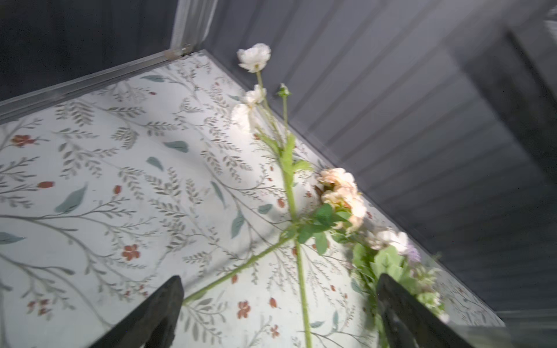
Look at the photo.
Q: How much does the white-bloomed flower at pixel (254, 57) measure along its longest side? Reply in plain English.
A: I make the white-bloomed flower at pixel (254, 57) about 6.0 centimeters.
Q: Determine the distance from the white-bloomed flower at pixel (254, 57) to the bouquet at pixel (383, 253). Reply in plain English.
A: Best guess: 36.8 centimeters.
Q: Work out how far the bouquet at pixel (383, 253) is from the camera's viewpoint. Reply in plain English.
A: About 28.8 centimeters from the camera.
